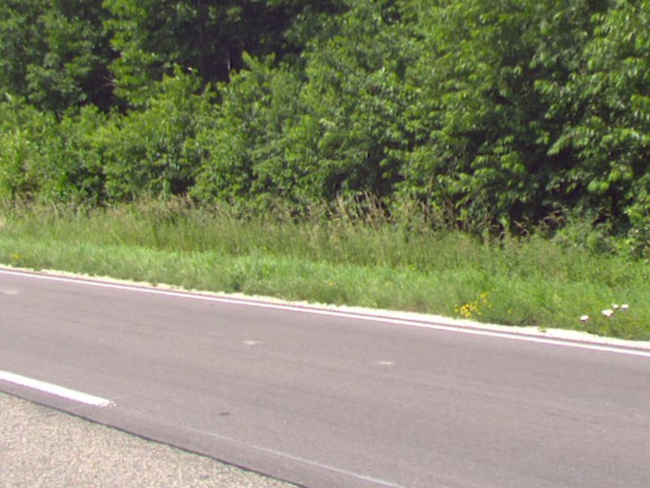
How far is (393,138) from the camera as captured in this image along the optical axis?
1544 centimetres

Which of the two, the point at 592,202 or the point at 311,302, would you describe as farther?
the point at 592,202

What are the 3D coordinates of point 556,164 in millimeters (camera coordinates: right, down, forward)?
(3590, -1203, 14143)

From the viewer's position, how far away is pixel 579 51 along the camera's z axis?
43.4 feet

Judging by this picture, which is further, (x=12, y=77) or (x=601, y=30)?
(x=12, y=77)

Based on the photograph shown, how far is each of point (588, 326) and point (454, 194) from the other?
560 centimetres

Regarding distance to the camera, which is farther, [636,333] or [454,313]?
[454,313]

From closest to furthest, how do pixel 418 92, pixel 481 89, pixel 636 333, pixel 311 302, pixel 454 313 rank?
pixel 636 333
pixel 454 313
pixel 311 302
pixel 481 89
pixel 418 92

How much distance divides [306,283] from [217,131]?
8319 millimetres

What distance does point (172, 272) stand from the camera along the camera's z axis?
1341 centimetres

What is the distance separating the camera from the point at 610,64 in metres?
12.1

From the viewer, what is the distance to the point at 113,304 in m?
11.0

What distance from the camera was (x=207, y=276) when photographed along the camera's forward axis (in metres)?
12.7

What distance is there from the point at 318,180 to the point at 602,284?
23.9ft

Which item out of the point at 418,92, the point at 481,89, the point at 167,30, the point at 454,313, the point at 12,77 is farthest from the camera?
the point at 167,30

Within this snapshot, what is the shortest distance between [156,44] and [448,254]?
33657mm

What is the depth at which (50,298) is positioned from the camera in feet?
38.6

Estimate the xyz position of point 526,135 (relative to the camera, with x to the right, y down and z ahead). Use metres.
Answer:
(3.00, -1.57, 13.55)

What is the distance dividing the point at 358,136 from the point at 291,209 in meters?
1.97

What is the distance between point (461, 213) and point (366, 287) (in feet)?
14.7

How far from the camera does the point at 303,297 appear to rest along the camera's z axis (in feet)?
36.5

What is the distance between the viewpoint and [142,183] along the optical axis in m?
20.4

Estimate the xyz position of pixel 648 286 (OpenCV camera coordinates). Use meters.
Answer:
(3.65, 0.46, 10.43)
